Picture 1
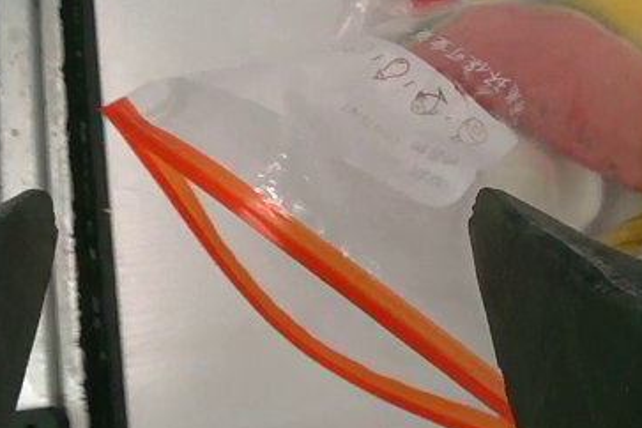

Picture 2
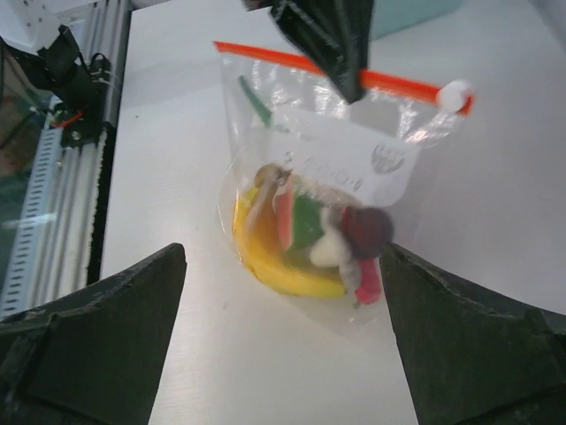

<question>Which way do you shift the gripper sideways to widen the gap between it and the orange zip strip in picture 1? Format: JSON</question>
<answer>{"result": "right"}</answer>
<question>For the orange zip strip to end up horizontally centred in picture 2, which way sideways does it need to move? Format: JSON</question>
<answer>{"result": "left"}</answer>
